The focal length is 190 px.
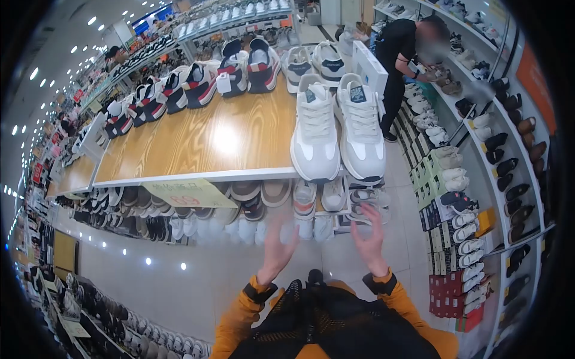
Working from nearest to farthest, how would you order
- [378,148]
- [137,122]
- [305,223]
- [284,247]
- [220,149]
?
[378,148], [284,247], [220,149], [137,122], [305,223]

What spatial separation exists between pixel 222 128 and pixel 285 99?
0.659ft

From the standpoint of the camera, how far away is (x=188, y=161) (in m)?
0.454

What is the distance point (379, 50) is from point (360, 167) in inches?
54.48

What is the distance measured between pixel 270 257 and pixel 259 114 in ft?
1.245

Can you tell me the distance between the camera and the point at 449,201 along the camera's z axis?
906 millimetres

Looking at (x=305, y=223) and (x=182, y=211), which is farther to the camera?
(x=305, y=223)

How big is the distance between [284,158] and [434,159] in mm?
1429

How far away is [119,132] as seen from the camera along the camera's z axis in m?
0.594

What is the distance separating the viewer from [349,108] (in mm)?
341

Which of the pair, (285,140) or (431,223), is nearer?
(285,140)

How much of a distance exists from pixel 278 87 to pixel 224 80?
173mm

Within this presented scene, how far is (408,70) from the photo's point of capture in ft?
3.246

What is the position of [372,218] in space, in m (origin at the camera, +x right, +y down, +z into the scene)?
(0.201, 0.089, 0.361)

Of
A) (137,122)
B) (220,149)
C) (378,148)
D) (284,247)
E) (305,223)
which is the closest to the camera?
(378,148)

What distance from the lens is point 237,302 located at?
363mm

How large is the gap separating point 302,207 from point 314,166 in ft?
1.117

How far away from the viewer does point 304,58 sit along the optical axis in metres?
0.465

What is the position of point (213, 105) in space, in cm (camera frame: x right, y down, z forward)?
(-22.5, -23.7, 54.9)

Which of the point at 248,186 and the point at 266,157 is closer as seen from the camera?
the point at 266,157

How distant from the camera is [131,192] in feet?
2.261

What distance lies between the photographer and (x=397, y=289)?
317 mm

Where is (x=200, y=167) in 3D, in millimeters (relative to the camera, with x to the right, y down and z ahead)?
(-206, -25, 440)
